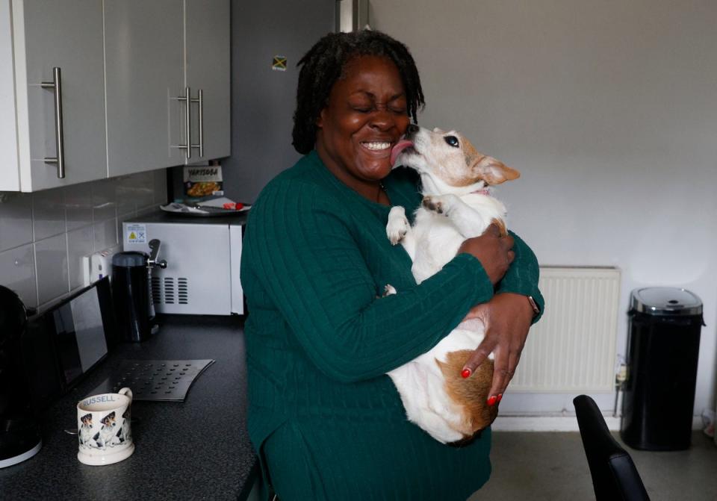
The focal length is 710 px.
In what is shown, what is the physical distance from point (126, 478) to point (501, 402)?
9.70ft

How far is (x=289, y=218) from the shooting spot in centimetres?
121

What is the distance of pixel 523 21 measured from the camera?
3.64 meters

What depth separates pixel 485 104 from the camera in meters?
3.72

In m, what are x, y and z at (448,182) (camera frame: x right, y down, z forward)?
(0.20, -0.15, 1.62)

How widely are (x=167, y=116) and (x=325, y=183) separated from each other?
840 millimetres

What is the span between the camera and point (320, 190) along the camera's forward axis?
1274mm

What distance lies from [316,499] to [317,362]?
1.05ft

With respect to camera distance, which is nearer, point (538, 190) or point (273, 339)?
point (273, 339)

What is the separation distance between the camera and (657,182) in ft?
12.5

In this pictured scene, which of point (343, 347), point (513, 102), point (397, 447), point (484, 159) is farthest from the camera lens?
point (513, 102)

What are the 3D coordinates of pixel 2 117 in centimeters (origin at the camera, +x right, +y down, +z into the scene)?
(-63, -23, 125)

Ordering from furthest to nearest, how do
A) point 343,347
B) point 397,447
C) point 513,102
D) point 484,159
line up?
point 513,102
point 484,159
point 397,447
point 343,347

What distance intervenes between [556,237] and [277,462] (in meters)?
2.82

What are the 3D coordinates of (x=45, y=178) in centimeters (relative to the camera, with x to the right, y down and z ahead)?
(-59, -14, 135)

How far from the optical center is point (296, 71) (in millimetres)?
2748

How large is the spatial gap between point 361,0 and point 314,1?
1.17ft

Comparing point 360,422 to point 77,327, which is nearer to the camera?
point 360,422

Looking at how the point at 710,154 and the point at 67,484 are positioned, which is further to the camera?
the point at 710,154

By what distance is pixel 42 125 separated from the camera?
1.31 m

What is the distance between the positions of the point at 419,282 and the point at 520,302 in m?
0.21

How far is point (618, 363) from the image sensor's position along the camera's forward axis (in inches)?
155

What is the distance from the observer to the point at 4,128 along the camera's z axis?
1258mm
